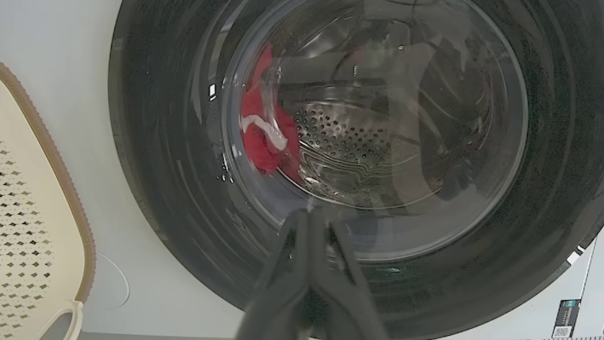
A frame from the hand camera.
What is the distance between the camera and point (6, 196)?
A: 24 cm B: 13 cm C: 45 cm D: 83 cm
C
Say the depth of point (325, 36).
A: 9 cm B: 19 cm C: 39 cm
C
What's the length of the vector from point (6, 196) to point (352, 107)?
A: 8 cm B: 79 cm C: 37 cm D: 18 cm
C
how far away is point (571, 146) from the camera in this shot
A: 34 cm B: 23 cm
A
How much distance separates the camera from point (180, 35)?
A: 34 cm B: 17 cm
A
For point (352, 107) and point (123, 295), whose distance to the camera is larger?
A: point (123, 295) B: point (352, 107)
A
